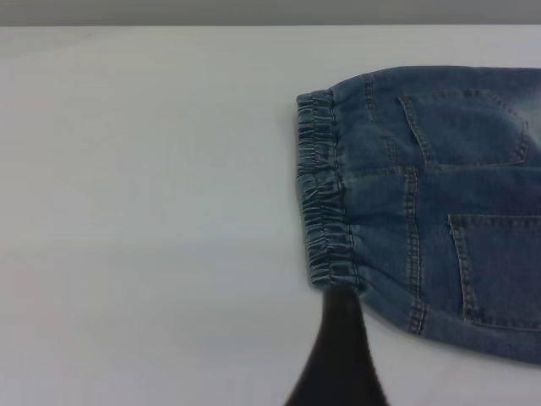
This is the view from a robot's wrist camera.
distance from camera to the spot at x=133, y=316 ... 45.9 cm
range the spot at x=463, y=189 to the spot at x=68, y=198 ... 39.6 cm
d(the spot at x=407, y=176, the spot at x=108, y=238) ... 29.8 cm
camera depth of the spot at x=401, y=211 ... 50.5 cm
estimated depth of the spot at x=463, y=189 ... 51.4 cm
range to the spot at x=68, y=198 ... 53.2 cm
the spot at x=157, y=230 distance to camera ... 51.1 cm
